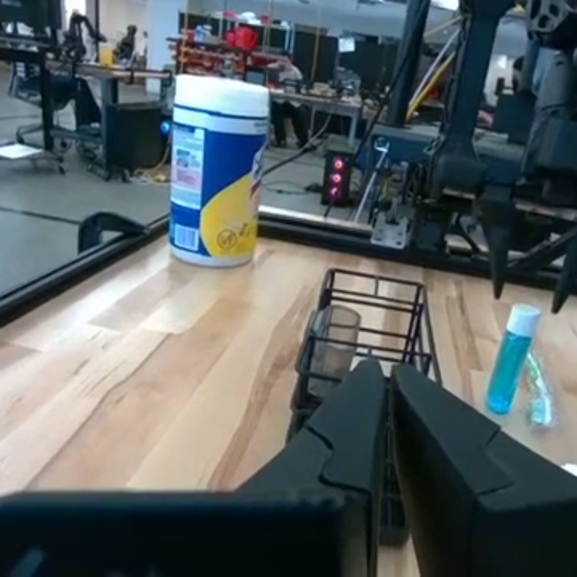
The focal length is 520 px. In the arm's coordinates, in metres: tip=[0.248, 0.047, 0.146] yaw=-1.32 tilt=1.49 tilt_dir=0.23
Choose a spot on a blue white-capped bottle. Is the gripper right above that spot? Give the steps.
Blue white-capped bottle: pixel (524, 314)
Where the gripper would land: below the picture
Gap right in the picture ~ 0.157 m
Gap up in the picture ~ 0.283 m
Picture right, in the arm's axes = (cos(yaw), sin(yaw)) = (cos(-1.32), sin(-1.32)) = (0.248, -0.969)
Picture up, in the arm's axes = (-sin(yaw), cos(yaw)) = (0.969, 0.248)
Move = gap right * picture right + gap up * picture up = 0.157 * (0.248, -0.969) + 0.283 * (0.969, 0.248) = (0.313, -0.082) m
Target = tip + move = (0.248, 0.047) + (0.313, -0.082) = (0.561, -0.035) m
Length of the move = sqrt(0.313**2 + (-0.082)**2) = 0.324 m
Lined up (within 0.02 m)? 0.324 >= 0.02, so no
